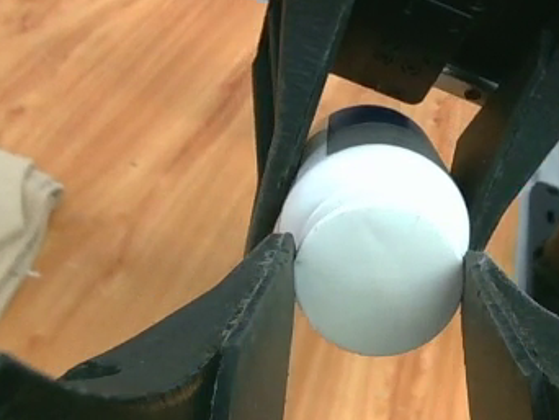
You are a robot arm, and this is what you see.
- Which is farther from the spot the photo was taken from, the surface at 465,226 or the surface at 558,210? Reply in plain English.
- The surface at 558,210 is further away.
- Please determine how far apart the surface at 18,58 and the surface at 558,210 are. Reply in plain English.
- Estimated: 17.3 inches.
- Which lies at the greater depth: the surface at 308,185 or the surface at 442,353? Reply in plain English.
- The farther one is the surface at 308,185.
